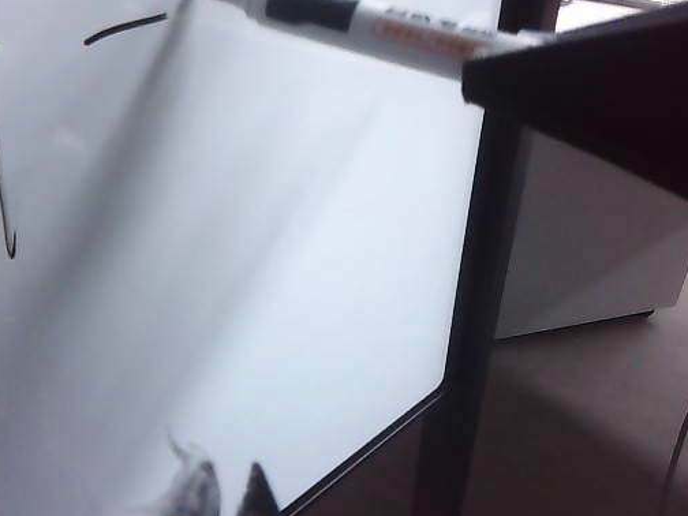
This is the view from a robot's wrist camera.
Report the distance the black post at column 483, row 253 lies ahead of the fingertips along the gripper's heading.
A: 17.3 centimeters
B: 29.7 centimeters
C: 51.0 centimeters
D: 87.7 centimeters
B
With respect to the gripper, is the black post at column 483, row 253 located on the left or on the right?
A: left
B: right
B
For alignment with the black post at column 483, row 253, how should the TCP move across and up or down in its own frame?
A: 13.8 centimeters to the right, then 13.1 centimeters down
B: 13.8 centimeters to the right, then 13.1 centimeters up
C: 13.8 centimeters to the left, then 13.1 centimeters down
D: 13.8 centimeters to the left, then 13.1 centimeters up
A
